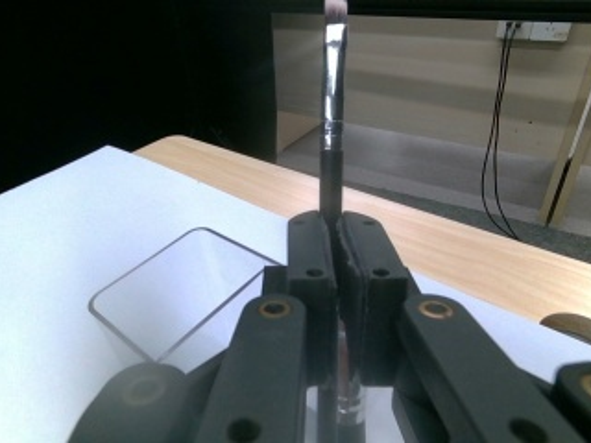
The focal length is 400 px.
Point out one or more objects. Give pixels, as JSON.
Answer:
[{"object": "brush", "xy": [333, 83]}]

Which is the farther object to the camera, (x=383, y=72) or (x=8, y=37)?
(x=383, y=72)

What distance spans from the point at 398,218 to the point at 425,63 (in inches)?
41.59

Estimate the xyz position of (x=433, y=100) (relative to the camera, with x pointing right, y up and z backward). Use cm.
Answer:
(45.0, 39.6, -131.0)

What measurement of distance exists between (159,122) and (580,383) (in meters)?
1.01

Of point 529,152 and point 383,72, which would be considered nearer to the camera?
point 529,152

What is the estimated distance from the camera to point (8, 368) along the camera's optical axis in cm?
25.5

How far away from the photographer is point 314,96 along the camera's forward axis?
1591 mm

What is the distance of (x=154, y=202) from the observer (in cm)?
40.2

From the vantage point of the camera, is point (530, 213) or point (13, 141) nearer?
point (13, 141)

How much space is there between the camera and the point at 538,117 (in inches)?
45.75

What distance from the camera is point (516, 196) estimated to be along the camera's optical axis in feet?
4.55

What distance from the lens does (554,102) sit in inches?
44.13

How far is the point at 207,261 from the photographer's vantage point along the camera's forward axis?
0.637 feet

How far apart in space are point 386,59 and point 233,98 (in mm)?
550

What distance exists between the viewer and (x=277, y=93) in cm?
169.0

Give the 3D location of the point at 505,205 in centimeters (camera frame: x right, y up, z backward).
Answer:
(74.7, 5.6, -142.5)

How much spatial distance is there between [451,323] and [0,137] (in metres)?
0.84
